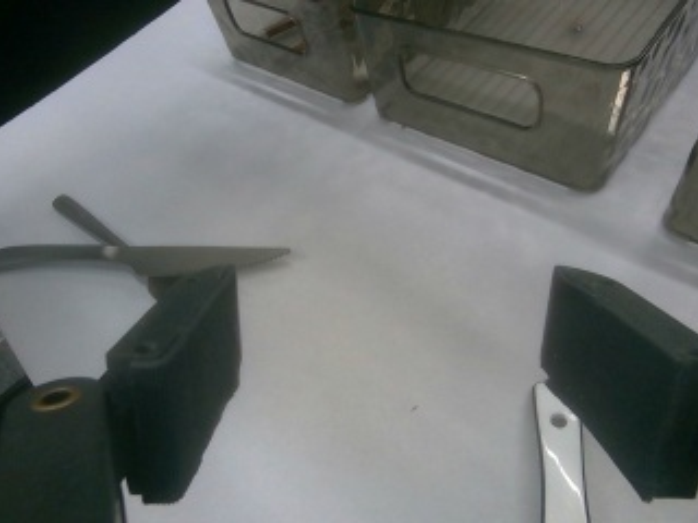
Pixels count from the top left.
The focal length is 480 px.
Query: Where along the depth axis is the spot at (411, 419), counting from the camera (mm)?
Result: around 204 mm
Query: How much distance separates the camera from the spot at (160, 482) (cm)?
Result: around 6.9 cm
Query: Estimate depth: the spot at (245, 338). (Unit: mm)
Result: around 248 mm
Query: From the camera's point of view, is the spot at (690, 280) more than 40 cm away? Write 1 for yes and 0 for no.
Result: 0
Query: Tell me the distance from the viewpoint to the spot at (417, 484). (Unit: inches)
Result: around 7.5 in
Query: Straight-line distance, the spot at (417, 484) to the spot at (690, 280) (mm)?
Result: around 150 mm
